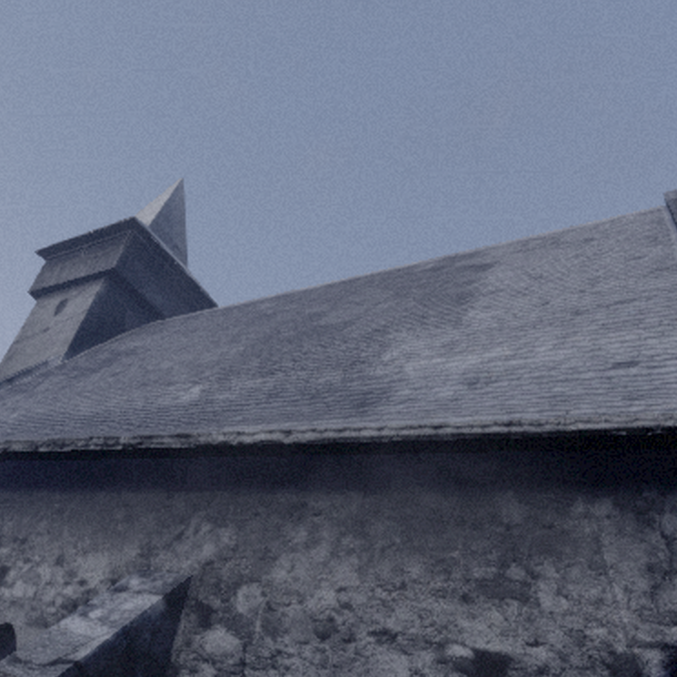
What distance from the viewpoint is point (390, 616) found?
4.29m

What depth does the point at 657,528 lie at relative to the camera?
12.9 feet

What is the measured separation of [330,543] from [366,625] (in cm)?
68

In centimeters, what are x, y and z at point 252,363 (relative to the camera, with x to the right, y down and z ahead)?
(-128, 36, 831)

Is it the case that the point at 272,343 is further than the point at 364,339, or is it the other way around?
the point at 272,343

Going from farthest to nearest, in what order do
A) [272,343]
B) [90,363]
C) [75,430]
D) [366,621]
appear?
[90,363], [272,343], [75,430], [366,621]

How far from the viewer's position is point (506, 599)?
4.04 m

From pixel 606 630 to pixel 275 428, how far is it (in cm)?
271

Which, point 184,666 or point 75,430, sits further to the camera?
point 75,430

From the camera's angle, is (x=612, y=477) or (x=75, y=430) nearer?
(x=612, y=477)

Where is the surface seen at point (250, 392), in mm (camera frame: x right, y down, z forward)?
(-1096, 652, 6981)

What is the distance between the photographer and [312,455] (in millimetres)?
5378

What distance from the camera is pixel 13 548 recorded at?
6.56 m

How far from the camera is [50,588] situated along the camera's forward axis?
5924 mm

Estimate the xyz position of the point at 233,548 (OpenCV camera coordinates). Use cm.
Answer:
(-95, 186, 519)

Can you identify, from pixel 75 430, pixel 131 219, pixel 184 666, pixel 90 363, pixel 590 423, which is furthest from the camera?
pixel 131 219

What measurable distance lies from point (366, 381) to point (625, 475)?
2636 mm

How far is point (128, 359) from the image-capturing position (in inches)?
449

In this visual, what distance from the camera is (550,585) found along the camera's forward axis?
3987 millimetres

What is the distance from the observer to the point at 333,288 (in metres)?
12.3

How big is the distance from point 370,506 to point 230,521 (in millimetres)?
1397

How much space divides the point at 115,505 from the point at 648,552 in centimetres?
489

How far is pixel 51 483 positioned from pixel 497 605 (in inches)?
213
